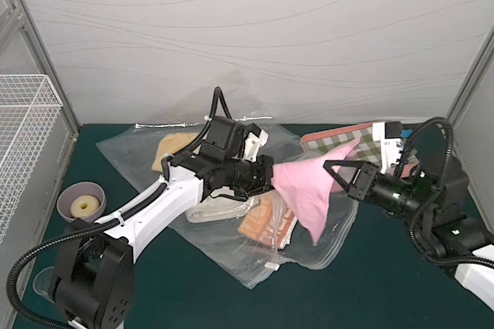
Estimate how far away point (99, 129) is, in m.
1.222
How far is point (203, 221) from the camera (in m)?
1.014
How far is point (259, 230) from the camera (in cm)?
97.1
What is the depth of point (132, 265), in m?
0.488
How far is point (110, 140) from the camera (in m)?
1.189
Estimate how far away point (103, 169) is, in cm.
112.4
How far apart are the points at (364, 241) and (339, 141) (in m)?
0.330
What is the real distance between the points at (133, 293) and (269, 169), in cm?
35.1
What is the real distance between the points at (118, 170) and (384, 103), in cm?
81.6
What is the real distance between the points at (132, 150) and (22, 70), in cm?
34.3
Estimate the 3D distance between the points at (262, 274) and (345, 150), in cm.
29.9
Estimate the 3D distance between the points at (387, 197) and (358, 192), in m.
0.049
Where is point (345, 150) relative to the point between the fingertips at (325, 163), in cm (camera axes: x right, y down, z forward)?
3.5, -2.4, -0.7
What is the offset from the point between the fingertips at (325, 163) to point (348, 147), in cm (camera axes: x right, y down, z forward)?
4.0, -3.0, -0.8
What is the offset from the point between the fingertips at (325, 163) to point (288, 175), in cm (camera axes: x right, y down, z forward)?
-6.6, 2.4, 2.2
